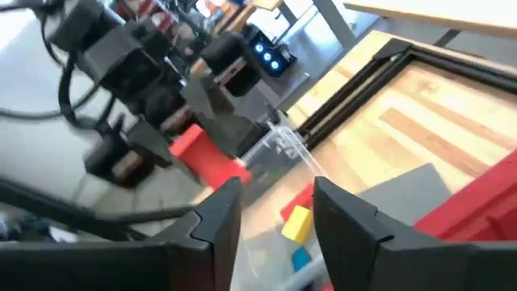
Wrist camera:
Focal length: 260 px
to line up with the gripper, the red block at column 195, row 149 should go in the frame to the right.
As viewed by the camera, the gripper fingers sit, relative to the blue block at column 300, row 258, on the left.
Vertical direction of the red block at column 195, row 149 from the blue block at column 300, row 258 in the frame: up
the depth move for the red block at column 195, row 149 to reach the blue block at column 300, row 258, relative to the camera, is farther
